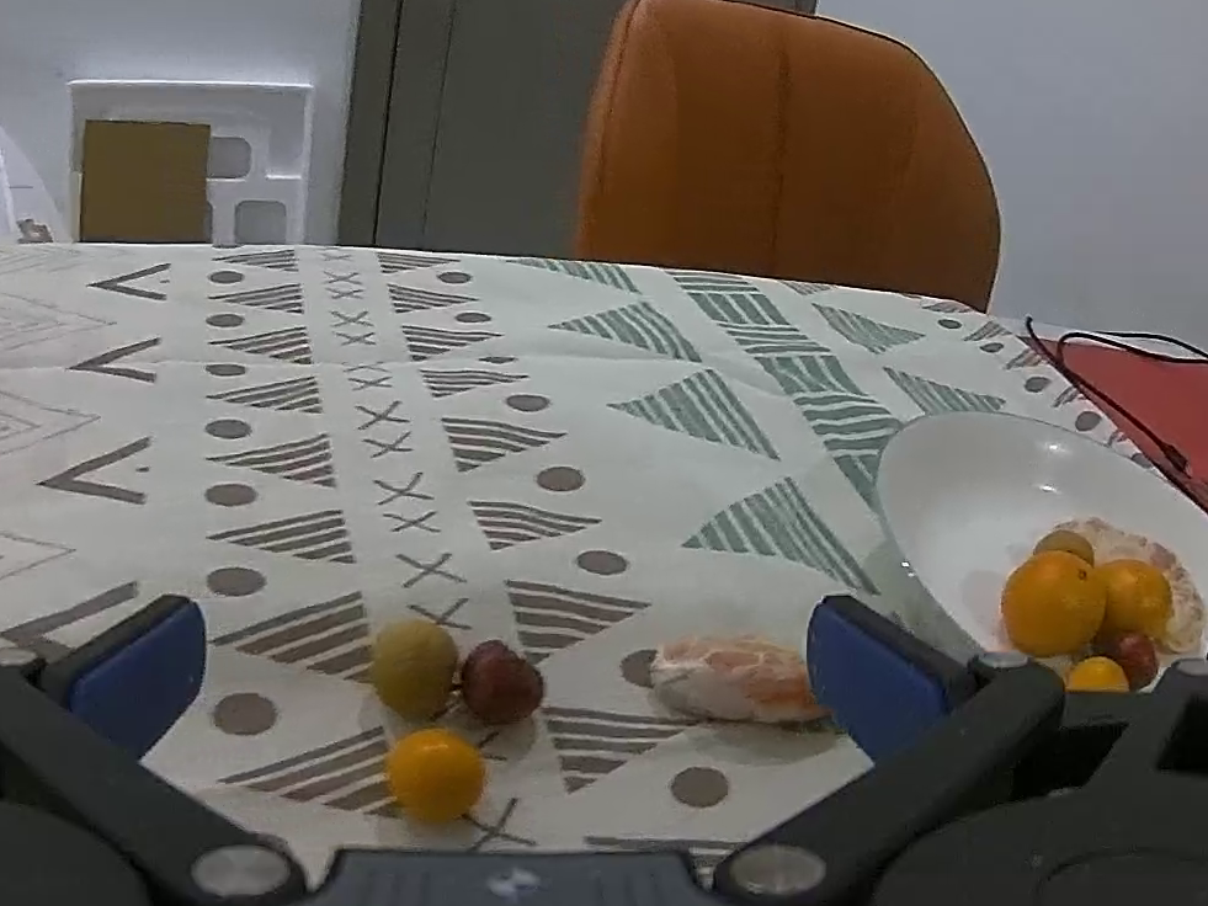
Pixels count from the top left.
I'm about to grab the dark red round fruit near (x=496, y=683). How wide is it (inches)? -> 1.0 inches
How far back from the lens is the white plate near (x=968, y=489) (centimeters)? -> 36.3 centimeters
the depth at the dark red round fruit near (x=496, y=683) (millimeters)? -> 245 millimeters
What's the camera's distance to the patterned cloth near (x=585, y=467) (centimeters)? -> 36.1 centimeters
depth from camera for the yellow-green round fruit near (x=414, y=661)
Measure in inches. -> 9.7 inches
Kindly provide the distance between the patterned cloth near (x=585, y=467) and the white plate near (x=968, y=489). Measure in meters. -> 0.170 meters
